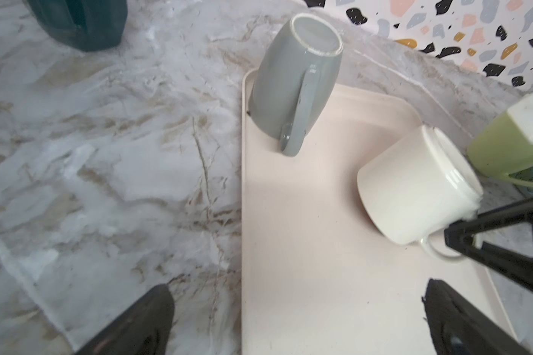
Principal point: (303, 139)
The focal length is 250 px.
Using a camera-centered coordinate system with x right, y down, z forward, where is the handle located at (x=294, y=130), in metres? -0.006, -0.018, 0.230
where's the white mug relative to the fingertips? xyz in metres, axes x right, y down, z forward 0.099, -0.022, 0.117
